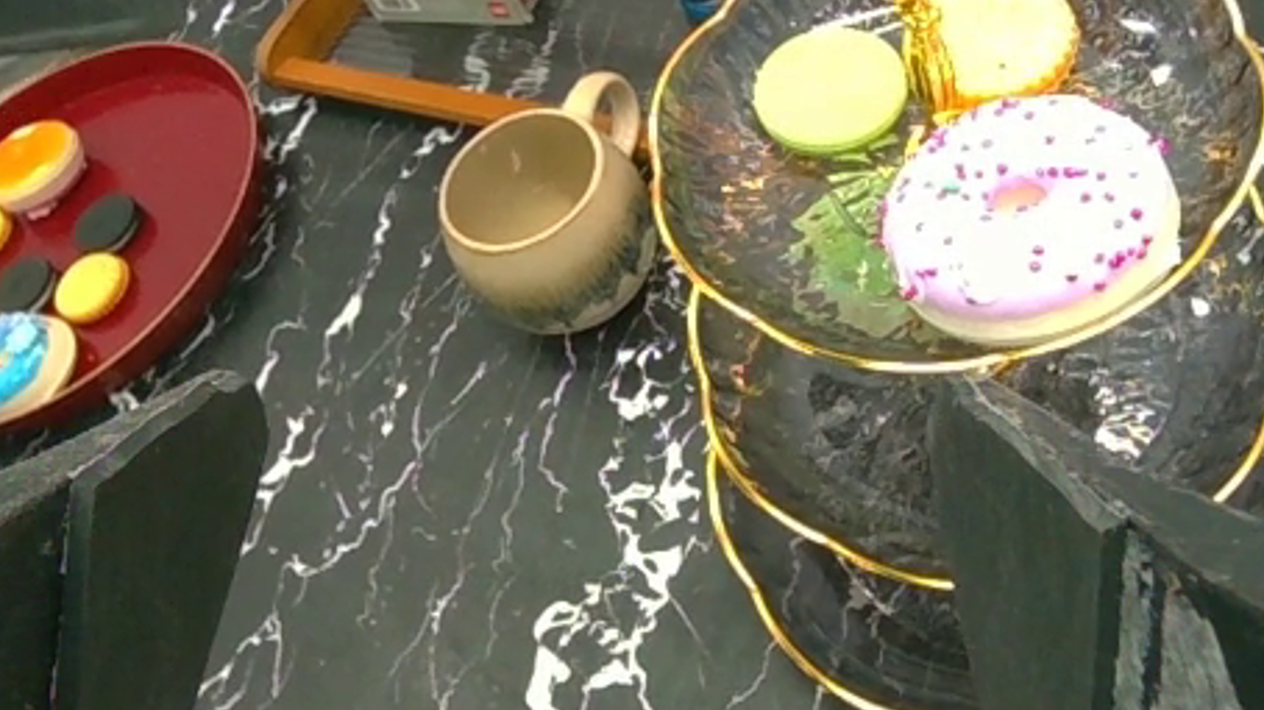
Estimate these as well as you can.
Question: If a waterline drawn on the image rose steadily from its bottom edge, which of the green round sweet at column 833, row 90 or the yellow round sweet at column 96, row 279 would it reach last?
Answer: the green round sweet

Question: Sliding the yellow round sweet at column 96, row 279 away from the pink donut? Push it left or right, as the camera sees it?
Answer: left

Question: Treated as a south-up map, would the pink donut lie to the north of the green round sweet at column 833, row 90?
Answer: yes

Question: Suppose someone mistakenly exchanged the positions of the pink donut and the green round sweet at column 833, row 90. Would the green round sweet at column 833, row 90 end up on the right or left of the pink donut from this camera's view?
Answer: right

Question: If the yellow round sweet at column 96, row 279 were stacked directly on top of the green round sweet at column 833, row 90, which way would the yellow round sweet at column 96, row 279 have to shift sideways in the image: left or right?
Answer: right

